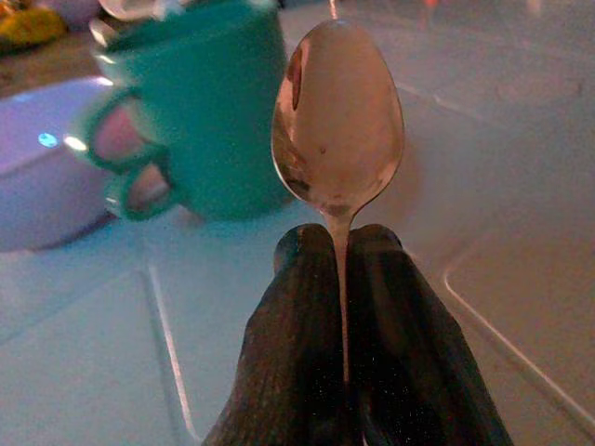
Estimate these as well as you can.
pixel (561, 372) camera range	10.4 cm.
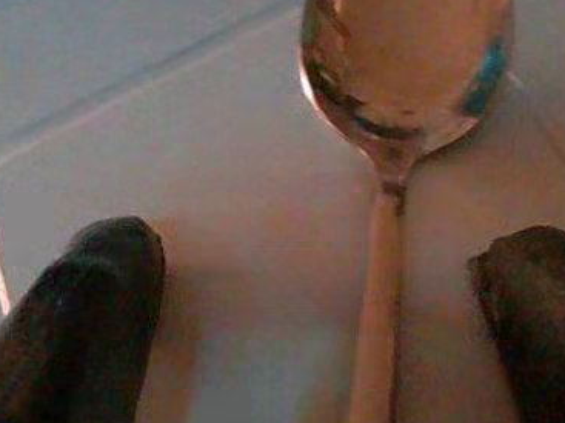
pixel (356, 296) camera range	10.0 cm.
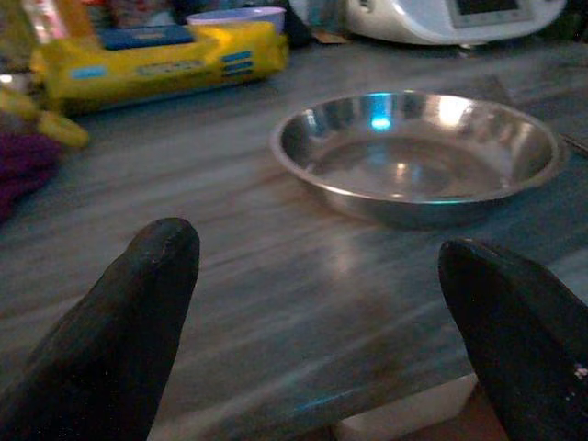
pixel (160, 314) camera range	7.5 cm.
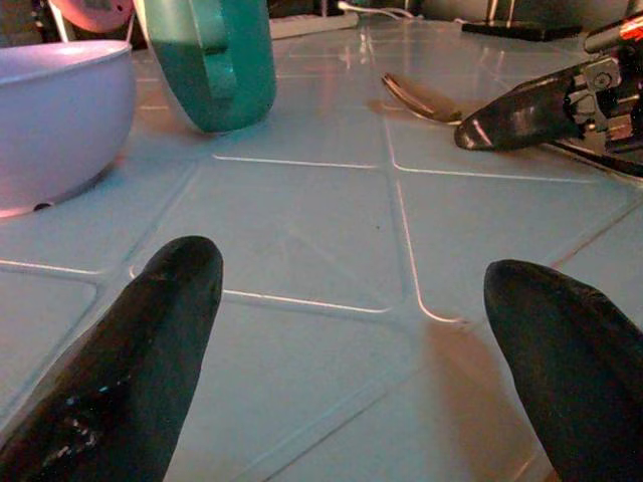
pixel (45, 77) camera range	15.2 cm.
